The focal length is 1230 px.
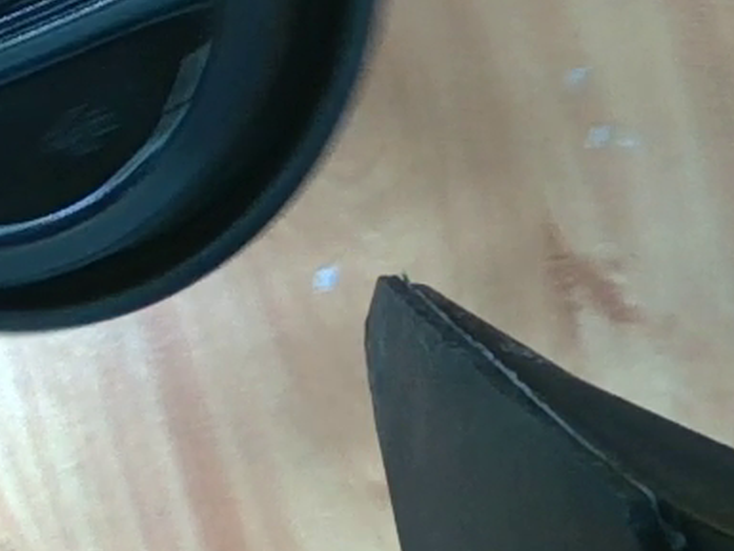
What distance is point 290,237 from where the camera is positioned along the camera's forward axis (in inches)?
9.13

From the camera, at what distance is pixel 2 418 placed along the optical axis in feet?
0.79

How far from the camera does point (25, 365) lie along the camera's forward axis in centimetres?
23.9

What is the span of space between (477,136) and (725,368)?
0.06 meters

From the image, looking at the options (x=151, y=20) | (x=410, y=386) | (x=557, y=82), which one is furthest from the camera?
(x=557, y=82)

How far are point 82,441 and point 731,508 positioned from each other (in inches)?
6.88

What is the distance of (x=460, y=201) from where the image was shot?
0.755ft

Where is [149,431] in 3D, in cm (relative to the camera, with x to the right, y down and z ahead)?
(-4.3, 3.1, 24.2)

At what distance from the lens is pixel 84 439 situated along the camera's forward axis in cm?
24.3

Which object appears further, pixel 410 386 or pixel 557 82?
pixel 557 82

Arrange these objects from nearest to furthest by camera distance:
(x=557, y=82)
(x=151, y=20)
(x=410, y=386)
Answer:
1. (x=151, y=20)
2. (x=410, y=386)
3. (x=557, y=82)

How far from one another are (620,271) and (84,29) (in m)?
0.14

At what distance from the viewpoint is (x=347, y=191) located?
229mm

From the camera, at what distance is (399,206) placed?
0.23 m

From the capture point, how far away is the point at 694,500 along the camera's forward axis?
0.295 ft

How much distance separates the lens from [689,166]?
0.752 ft

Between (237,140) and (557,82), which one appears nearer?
(237,140)

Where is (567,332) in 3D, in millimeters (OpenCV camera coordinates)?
(34, 10, 237)

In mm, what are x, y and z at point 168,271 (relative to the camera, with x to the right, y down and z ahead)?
(-20, 0, 126)

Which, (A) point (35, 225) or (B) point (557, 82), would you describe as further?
(B) point (557, 82)

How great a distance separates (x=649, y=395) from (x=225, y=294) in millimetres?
77

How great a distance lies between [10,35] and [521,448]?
0.199 feet
